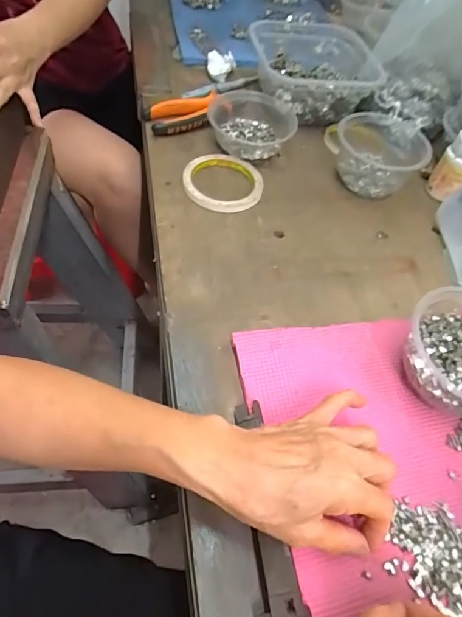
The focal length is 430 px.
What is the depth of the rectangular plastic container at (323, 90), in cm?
65.7
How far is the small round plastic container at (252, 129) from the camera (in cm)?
57.1
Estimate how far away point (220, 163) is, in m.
0.523
